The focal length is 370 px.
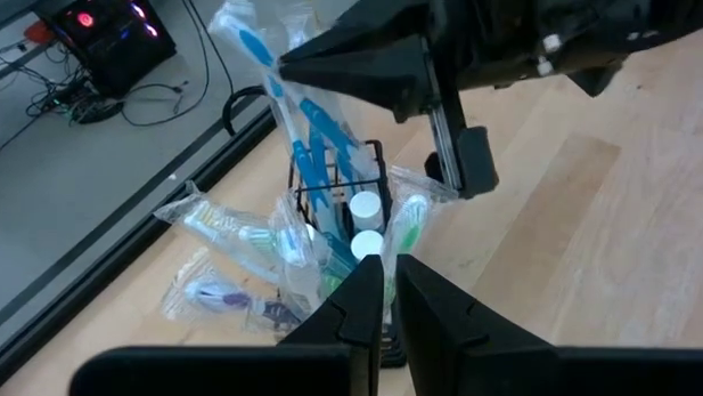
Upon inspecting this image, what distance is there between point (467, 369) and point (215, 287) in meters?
0.12

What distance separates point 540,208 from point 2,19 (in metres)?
2.55

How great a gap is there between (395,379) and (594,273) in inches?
7.28

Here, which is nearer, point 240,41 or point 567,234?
point 240,41

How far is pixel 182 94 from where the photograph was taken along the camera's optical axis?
202.1 centimetres

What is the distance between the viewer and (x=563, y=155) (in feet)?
1.22

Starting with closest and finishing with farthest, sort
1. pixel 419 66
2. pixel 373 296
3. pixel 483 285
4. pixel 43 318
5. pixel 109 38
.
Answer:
pixel 373 296 → pixel 419 66 → pixel 483 285 → pixel 43 318 → pixel 109 38

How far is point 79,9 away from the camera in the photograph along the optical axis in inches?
72.42

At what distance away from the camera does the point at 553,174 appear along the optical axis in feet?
1.19

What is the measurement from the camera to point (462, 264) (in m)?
0.33

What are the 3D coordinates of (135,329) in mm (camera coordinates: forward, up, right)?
(350, -126, -208)

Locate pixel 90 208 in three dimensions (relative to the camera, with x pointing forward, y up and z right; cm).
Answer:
(166.9, -4.7, -119.2)

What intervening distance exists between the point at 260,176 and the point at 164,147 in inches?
63.54

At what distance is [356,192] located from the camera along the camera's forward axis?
272 mm

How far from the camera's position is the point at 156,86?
83.31 inches

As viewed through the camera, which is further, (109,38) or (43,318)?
(109,38)

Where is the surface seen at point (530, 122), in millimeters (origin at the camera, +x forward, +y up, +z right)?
(403, 82, 196)

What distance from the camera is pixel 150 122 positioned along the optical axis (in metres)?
1.94

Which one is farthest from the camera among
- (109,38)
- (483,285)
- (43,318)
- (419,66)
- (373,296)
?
(109,38)

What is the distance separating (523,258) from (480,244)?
0.04 metres

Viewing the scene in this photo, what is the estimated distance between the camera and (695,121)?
0.37 meters

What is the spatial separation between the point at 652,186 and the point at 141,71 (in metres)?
2.50

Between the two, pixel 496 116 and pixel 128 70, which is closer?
pixel 496 116
